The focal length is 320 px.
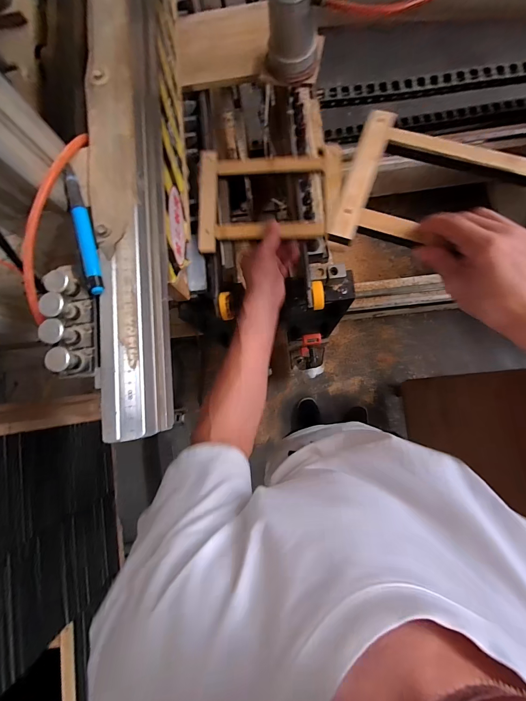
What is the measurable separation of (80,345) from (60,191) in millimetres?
140

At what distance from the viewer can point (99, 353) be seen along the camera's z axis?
10.75 inches

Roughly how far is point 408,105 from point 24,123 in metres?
2.178

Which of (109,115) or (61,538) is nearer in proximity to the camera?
(109,115)

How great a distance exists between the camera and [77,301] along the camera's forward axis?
0.885 ft

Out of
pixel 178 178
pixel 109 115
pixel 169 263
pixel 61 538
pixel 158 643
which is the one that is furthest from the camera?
pixel 61 538

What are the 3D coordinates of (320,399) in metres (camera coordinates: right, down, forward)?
(0.277, 0.235, 1.519)

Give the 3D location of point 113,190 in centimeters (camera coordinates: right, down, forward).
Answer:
(-13.6, -14.5, 28.7)

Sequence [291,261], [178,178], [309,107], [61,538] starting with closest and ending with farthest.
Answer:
1. [178,178]
2. [291,261]
3. [61,538]
4. [309,107]

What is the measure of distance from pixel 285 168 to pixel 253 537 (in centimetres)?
54.9

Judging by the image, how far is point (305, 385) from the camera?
152.8 cm

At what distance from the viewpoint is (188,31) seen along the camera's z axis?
0.600m

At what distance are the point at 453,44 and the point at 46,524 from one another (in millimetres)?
2865

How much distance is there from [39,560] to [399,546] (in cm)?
67.2

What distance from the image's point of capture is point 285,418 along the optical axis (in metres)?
1.420

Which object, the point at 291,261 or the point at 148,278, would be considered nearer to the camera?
the point at 148,278

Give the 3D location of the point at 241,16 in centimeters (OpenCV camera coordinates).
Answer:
(-4.3, -66.4, 62.8)

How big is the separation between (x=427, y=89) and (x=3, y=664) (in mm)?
2076

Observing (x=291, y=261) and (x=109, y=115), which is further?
(x=291, y=261)

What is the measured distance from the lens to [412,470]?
1.026 ft

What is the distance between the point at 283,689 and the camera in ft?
0.477

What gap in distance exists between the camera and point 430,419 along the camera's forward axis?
1089 mm

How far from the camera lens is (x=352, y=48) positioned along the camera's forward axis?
1.732m
